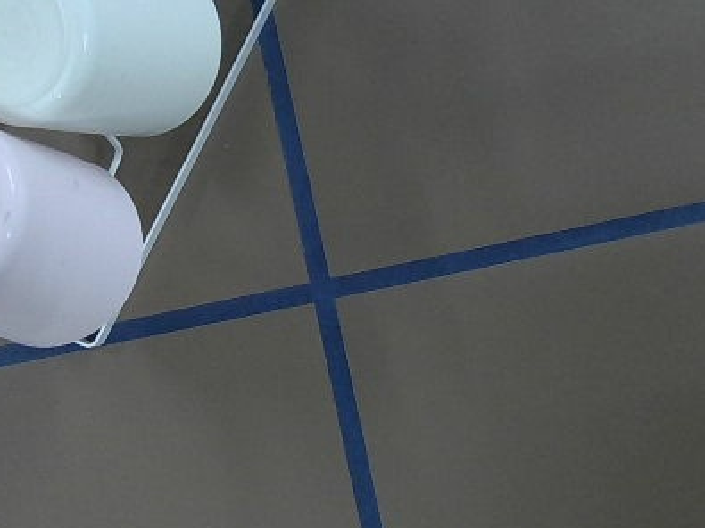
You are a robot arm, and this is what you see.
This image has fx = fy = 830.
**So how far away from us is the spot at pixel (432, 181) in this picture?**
40.8cm

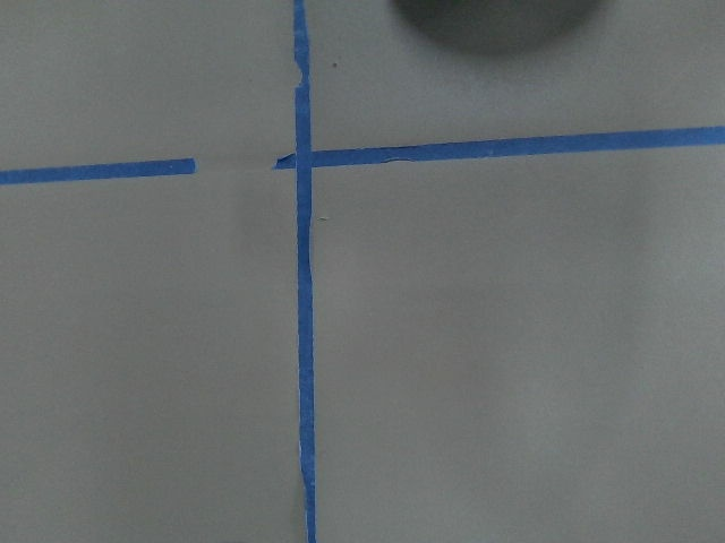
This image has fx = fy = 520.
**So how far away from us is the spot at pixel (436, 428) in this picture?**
31.4cm

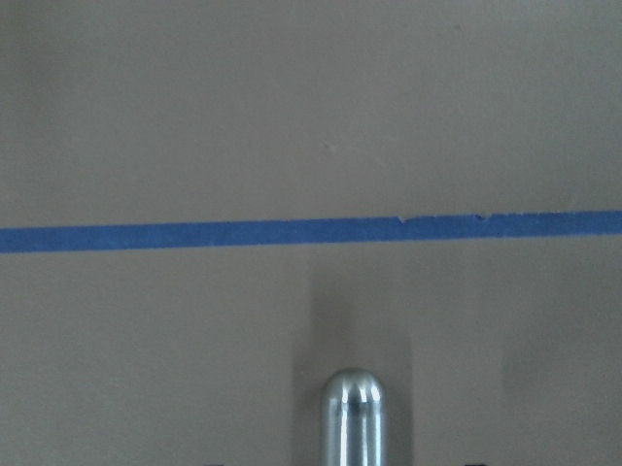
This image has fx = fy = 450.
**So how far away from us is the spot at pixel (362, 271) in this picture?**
18.0cm

